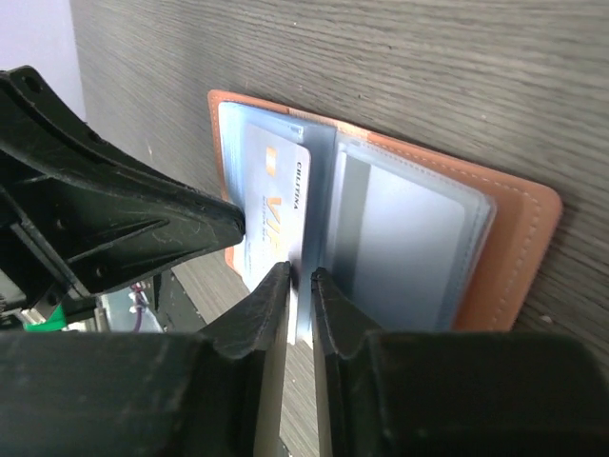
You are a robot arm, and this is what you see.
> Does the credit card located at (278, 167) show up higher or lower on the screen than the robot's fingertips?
higher
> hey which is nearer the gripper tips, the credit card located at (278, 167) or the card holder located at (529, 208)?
credit card
